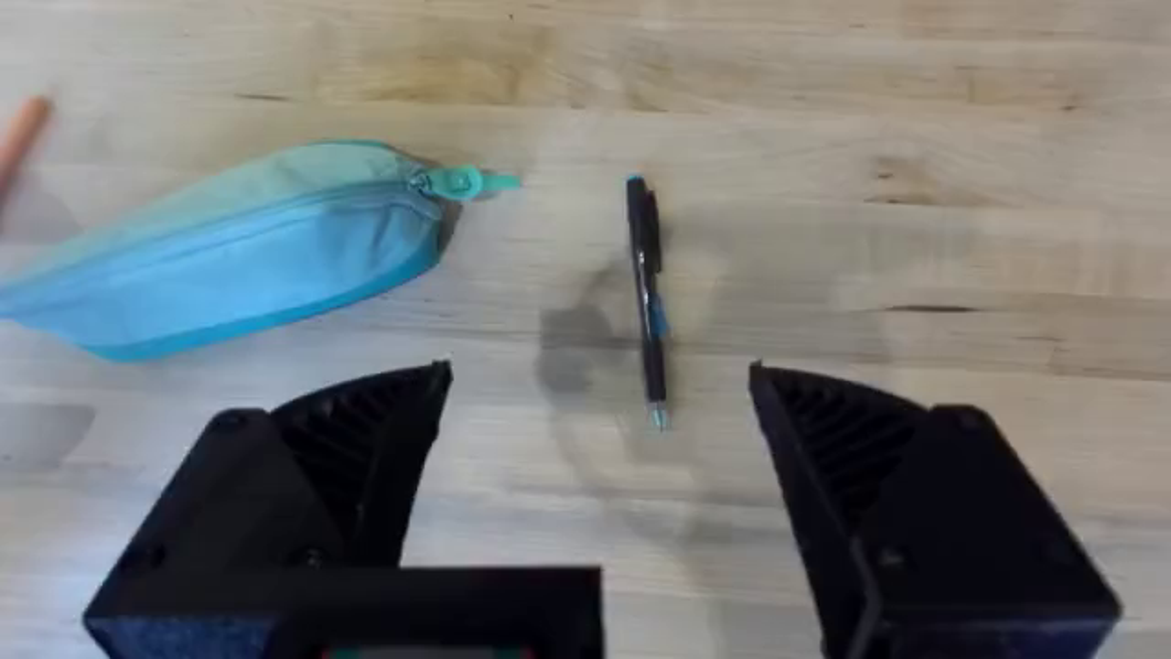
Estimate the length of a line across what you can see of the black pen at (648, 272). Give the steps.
Real size ≈ 14.6 cm
Opposite edges: (638, 175), (665, 426)
Apparent size = √((665 − 638)² + (426 − 175)²) = 252 px
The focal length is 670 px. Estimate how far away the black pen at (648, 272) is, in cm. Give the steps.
Distance = focal length × real size / apparent size = 670 × 14.6 / 252 = 38.8 cm
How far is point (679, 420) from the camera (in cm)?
39.5
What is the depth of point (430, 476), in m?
0.407
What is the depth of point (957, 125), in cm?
37.3
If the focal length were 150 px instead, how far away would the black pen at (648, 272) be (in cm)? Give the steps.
Distance = focal length × real size / apparent size = 150 × 14.6 / 252 = 8.7 cm
